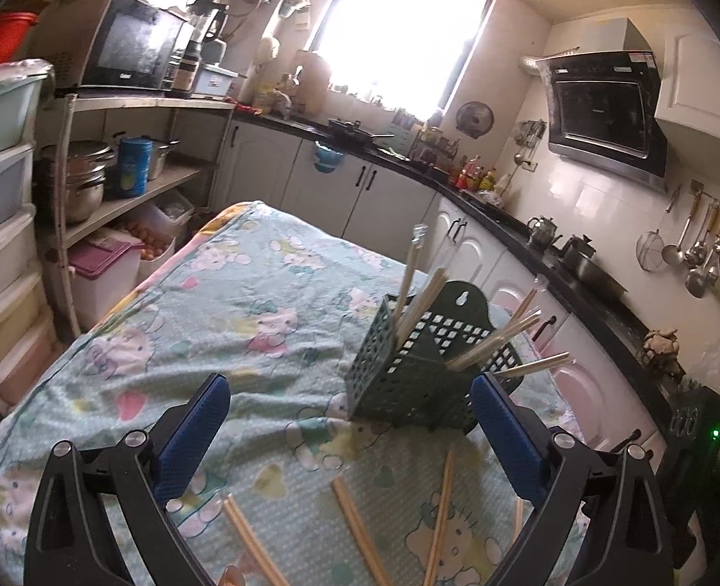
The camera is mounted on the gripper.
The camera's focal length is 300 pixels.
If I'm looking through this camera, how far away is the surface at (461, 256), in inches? 49.7
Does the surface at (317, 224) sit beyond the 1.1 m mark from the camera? Yes.
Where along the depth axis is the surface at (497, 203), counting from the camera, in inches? 67.4
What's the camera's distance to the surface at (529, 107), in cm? 172.4
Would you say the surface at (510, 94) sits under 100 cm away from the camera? No.
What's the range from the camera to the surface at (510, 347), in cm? 33.3
